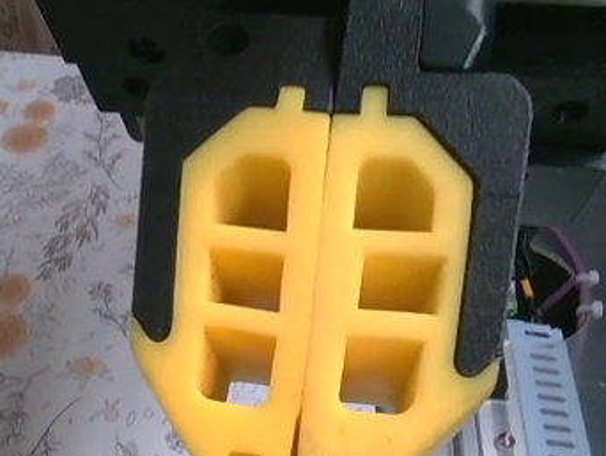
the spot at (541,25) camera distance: 13 cm.
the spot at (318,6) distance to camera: 11 cm.
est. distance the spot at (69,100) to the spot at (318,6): 58 cm.
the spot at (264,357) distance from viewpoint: 10 cm.
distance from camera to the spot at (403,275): 10 cm.
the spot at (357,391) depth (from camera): 11 cm.
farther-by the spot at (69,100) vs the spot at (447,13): 54 cm.
